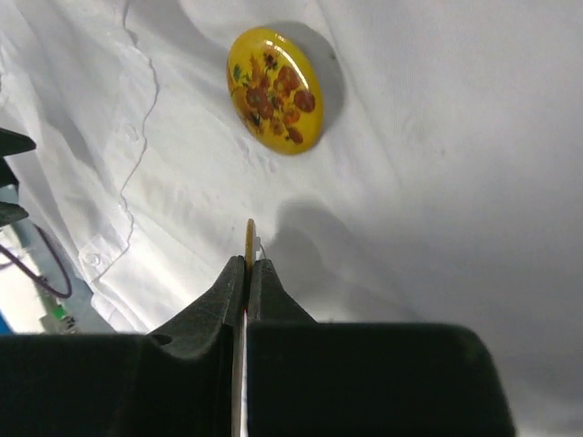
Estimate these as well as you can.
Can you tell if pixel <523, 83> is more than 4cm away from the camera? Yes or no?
Yes

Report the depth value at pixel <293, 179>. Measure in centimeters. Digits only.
15.1

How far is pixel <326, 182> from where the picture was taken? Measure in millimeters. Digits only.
139

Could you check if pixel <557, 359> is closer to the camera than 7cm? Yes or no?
No

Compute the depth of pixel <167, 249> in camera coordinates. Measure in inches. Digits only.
10.8

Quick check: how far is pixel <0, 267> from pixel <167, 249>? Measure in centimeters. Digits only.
291.1

